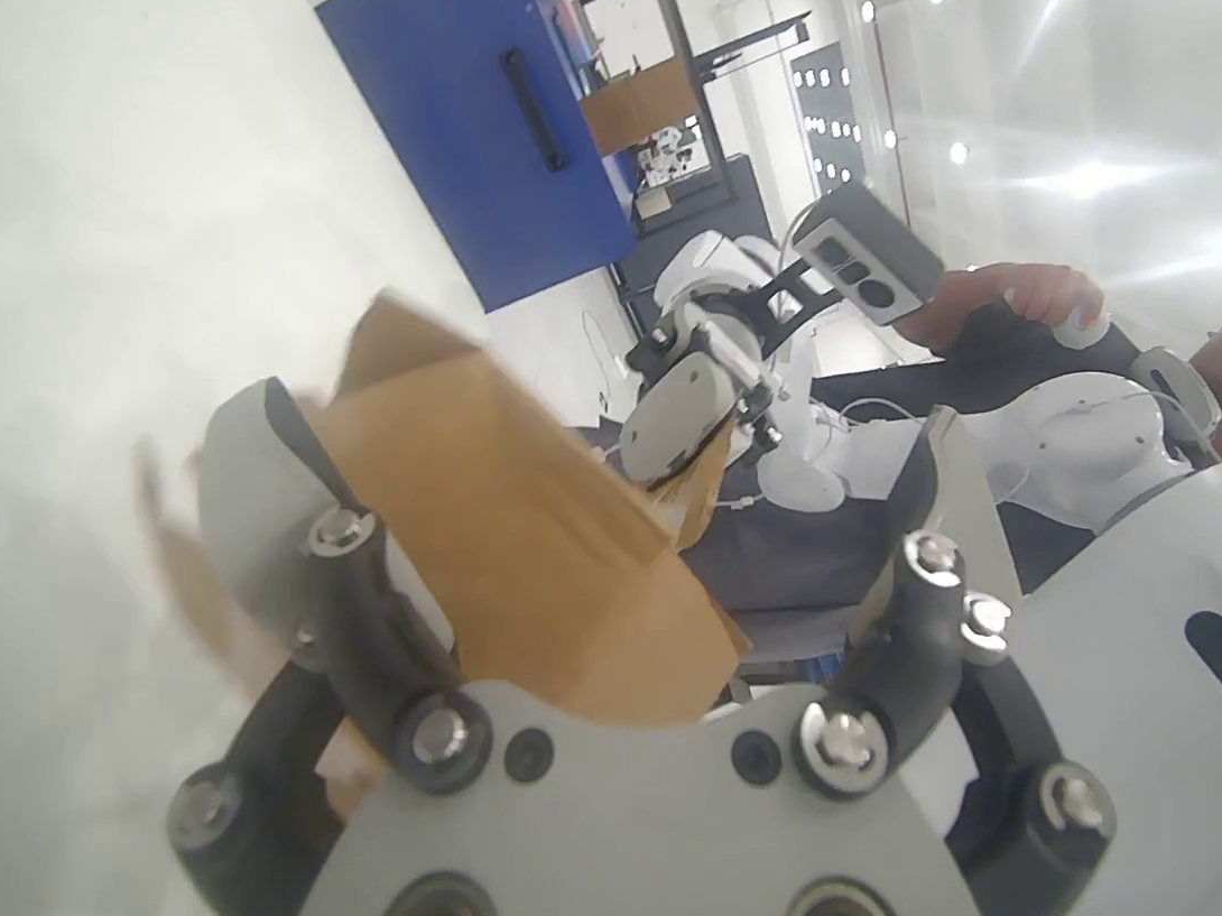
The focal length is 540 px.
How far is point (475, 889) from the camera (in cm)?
5.2
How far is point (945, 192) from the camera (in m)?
6.57
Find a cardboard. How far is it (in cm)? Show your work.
Pixel: (626, 112)
Edge pixels: (630, 77), (652, 134)
Size in pixels = √((652 − 630)² + (134 − 77)²) = 61 px
Physical size ≈ 8.0 cm
Distance from the camera = focal length × physical size ÷ size in pixels = 540 × 8.0 ÷ 61 = 70.8 cm
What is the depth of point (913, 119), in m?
6.59
